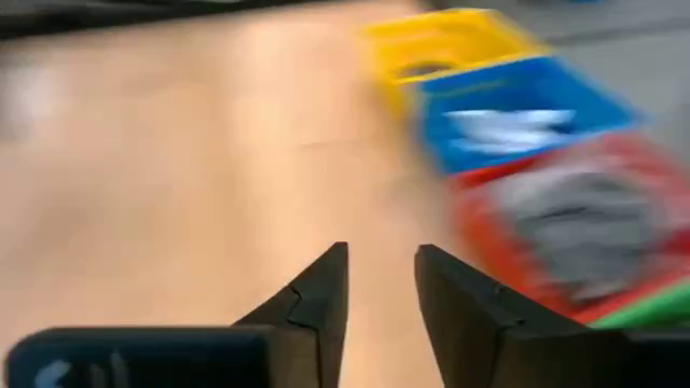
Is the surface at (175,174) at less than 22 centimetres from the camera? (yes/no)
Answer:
no
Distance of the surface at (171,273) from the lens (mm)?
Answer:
250
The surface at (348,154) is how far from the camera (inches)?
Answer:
12.9
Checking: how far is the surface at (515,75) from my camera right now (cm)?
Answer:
34.0
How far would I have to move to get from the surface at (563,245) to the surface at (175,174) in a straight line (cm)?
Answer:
30.2
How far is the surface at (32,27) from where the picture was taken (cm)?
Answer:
43.4
